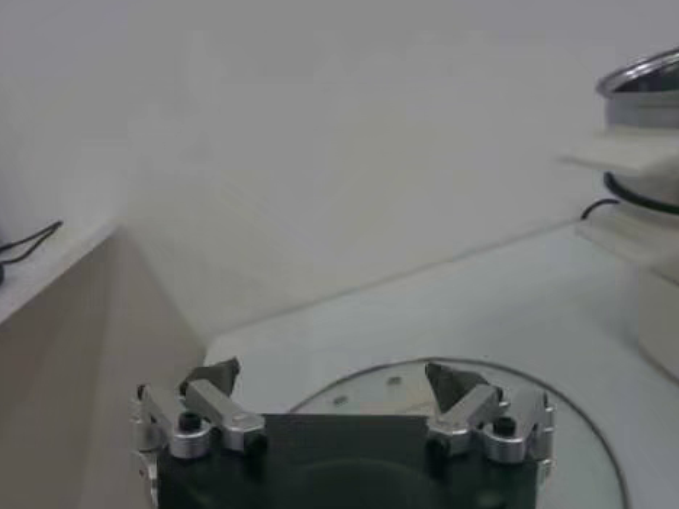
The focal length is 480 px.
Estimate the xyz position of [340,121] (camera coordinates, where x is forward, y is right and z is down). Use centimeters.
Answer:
(60.2, 0.0, -16.8)

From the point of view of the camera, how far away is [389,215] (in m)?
0.646

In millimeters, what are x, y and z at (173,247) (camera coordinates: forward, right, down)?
(636, -225, -10)

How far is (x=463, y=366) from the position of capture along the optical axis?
45.4cm

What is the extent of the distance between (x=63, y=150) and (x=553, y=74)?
2.046ft

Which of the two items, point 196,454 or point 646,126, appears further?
point 646,126

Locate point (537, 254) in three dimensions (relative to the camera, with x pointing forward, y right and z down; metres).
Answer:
(0.609, 0.247, 0.000)

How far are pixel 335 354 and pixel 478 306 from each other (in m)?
0.168

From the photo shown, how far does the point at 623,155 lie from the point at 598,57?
397 millimetres

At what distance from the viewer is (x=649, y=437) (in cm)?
33.2

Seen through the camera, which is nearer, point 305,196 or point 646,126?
point 646,126

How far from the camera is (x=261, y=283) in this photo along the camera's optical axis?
0.663m

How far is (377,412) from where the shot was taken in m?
0.399

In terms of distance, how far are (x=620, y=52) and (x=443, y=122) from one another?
0.755ft

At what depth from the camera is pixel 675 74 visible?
1.308ft

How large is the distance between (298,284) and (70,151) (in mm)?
342

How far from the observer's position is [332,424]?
162 millimetres

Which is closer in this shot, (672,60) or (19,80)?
(672,60)

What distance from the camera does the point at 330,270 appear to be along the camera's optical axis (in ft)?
2.179

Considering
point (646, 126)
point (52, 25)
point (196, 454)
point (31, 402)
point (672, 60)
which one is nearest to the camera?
point (196, 454)

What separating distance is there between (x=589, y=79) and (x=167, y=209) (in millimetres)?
563

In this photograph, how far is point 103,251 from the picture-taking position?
2.062ft

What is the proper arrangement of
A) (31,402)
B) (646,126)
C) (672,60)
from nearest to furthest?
(646,126) → (672,60) → (31,402)
